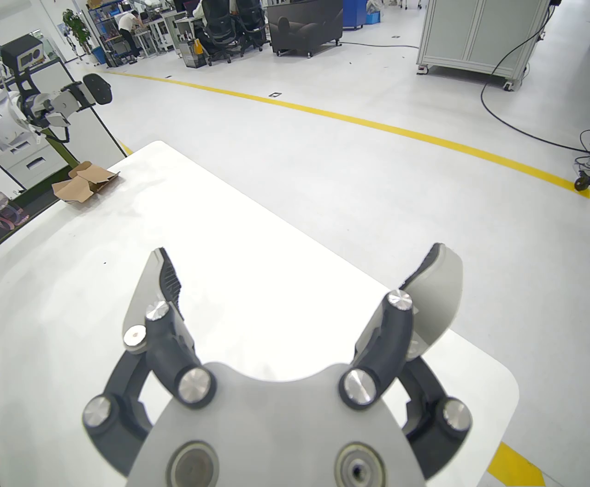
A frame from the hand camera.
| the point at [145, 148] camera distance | 70.0 cm |
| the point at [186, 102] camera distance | 249.1 cm |
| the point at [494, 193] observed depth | 115.9 cm |
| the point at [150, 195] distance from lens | 54.4 cm |
